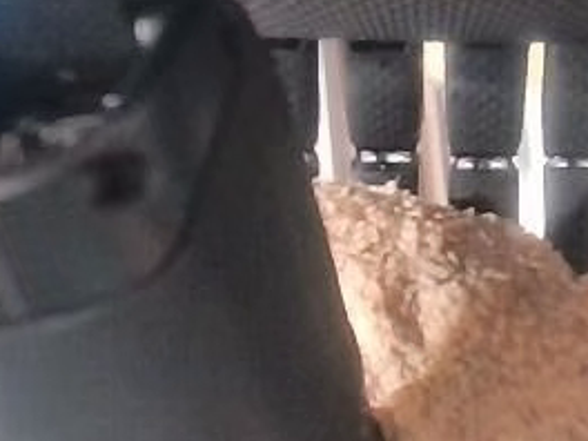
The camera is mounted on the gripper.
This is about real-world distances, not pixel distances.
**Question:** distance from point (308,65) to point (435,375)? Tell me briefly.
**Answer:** 6.3 cm

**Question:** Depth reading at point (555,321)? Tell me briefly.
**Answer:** Maybe 8.3 cm.

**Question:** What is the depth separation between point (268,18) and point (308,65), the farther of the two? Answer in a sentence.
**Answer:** Point (308,65) is 3.6 cm farther back.

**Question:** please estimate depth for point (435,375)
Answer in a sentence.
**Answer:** It's roughly 8.7 cm from the lens.

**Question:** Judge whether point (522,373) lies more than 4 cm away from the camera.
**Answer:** yes

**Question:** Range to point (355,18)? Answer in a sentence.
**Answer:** The camera is 8.7 cm from point (355,18).

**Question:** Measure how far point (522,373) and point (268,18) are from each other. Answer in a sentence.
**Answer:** That's roughly 5.6 cm.

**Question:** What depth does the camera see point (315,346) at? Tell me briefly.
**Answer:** Looks like 7.2 cm.

